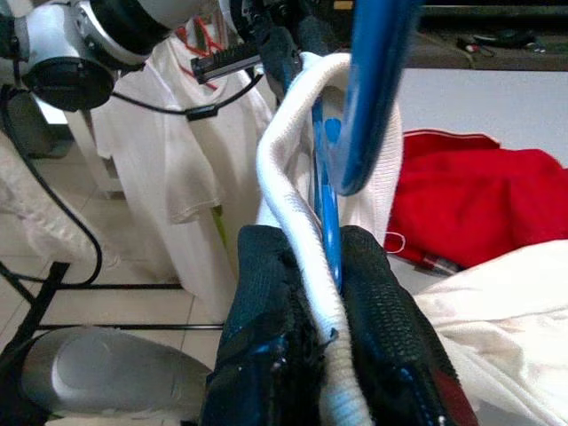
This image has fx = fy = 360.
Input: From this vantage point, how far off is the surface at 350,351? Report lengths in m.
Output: 0.060
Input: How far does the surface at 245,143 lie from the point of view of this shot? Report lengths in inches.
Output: 24.8
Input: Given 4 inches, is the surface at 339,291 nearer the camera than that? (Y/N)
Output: Y
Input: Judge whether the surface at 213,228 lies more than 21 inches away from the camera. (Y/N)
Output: Y
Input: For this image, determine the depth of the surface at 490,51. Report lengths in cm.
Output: 95.7
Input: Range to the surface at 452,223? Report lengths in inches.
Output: 13.6
